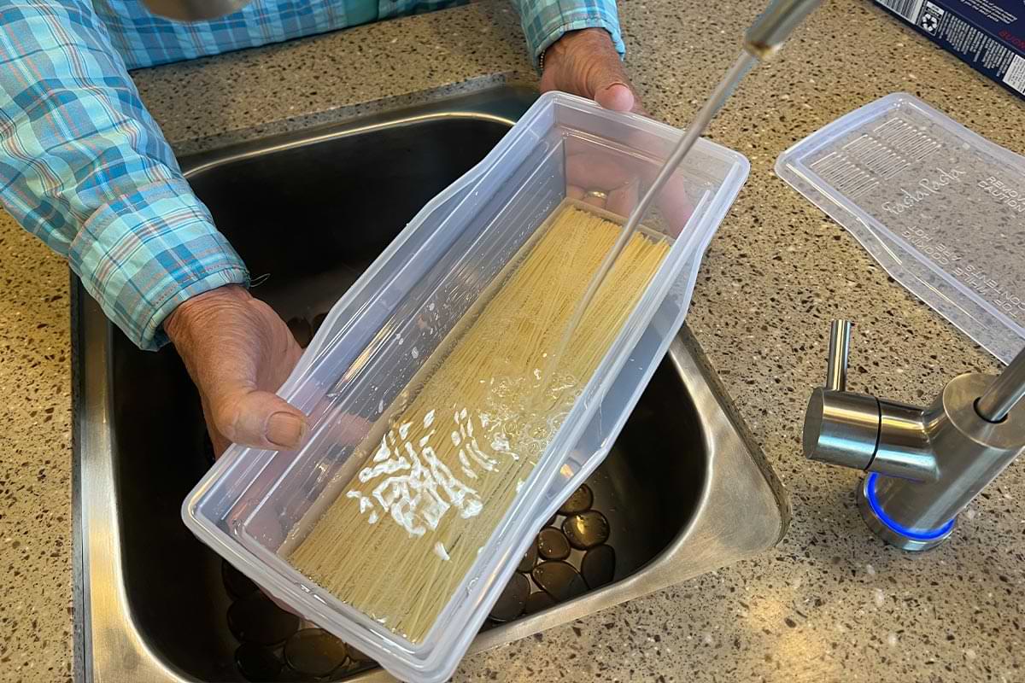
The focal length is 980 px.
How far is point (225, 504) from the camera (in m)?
0.515
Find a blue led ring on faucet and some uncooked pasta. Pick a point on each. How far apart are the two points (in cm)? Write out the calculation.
Blue led ring on faucet: pixel (895, 524), depth: about 50.2 cm
Uncooked pasta: pixel (473, 428), depth: about 58.1 cm
Difference in the image plane: about 22.3 cm
Depth difference = 58.1 - 50.2 = 7.9 cm
Distance = sqrt(difference in the image plane^2 + depth difference^2) = sqrt(22.3^2 + 7.9^2) = 23.7 cm
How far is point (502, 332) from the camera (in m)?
0.626
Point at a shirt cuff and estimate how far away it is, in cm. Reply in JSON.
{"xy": [153, 258], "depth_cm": 59.3}
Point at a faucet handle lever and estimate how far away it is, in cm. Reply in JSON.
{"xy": [837, 355], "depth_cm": 48.6}
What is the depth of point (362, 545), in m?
0.539
